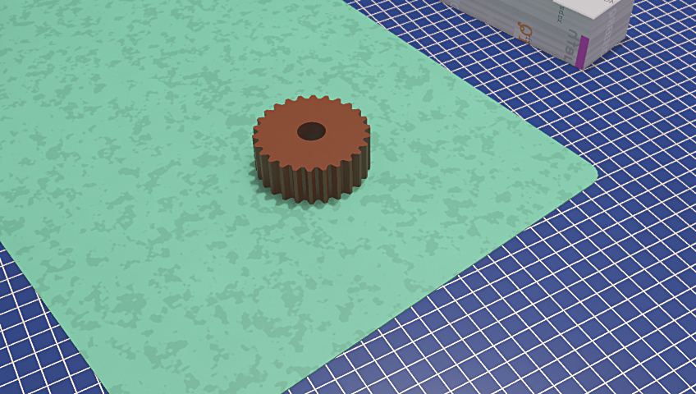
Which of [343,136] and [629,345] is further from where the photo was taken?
[343,136]

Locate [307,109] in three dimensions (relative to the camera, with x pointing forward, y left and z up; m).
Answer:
(0.462, 0.022, 0.046)

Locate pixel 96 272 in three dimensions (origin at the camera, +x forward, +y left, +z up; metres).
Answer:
(0.413, 0.119, -0.036)

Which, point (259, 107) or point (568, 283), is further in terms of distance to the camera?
point (259, 107)

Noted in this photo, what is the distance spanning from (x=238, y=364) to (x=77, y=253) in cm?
10.6

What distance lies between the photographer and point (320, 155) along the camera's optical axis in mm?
436

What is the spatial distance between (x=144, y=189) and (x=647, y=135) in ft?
0.90

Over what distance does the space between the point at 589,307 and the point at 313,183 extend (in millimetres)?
144

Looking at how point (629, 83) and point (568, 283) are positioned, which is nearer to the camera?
point (568, 283)

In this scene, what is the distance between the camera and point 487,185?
0.45 m

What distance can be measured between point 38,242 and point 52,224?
1.3cm

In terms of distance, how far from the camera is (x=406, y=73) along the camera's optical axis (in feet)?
1.71

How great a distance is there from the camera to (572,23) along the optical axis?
510 mm

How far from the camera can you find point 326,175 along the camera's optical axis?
1.414 feet

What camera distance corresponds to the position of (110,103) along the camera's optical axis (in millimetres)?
506

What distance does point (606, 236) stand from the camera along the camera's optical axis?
0.43 metres

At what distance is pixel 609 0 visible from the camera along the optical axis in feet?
1.67
